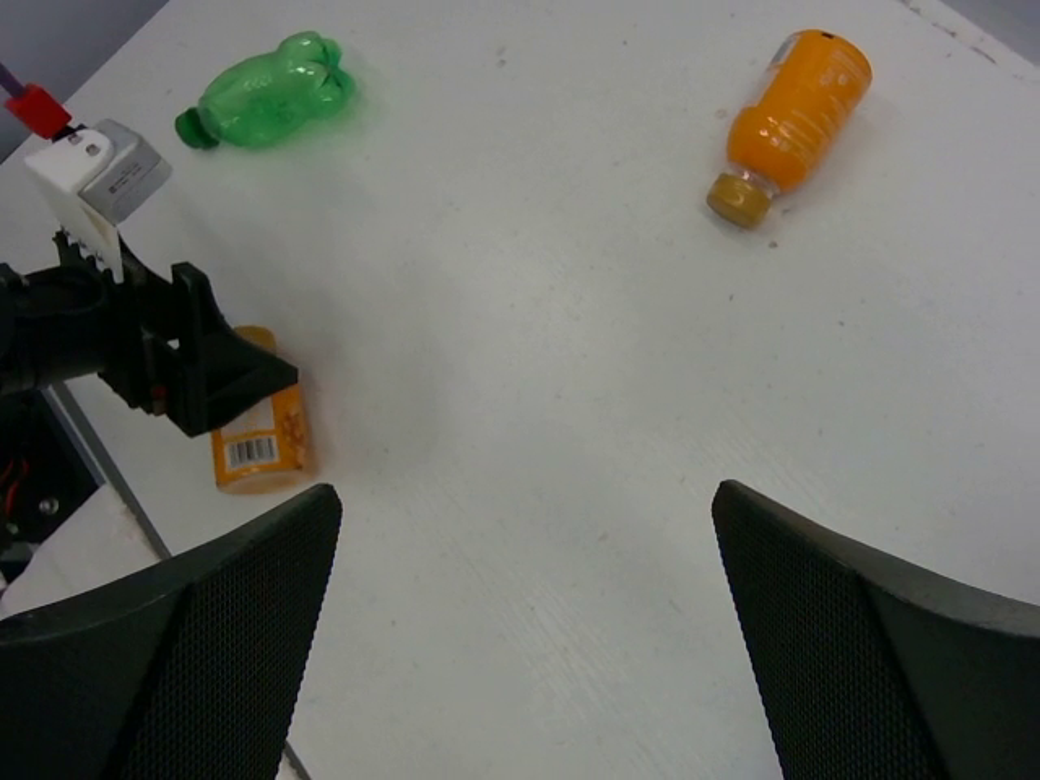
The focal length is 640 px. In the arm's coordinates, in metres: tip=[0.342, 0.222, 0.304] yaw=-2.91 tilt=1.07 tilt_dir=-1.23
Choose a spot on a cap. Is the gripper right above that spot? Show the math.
Cap: pixel (738, 202)
Going straight down, the gripper lands at: (622, 504)
Gap right in the picture ≈ 0.084 m
Gap up in the picture ≈ 0.195 m
Picture right, in the arm's axes = (cos(yaw), sin(yaw)) = (cos(-2.91), sin(-2.91)) = (-0.973, -0.230)
Picture up, in the arm's axes = (-sin(yaw), cos(yaw)) = (0.230, -0.973)
Move = gap right × picture right + gap up × picture up = 0.084 × (-0.973, -0.230) + 0.195 × (0.230, -0.973) = (-0.037, -0.209) m
New position = tip + move = (0.342, 0.222) + (-0.037, -0.209) = (0.305, 0.013) m
Distance to move = √((-0.037)² + (-0.209)²) = 0.212 m
Lined up (within 0.02 m)? 0.212 ≥ 0.02, so no
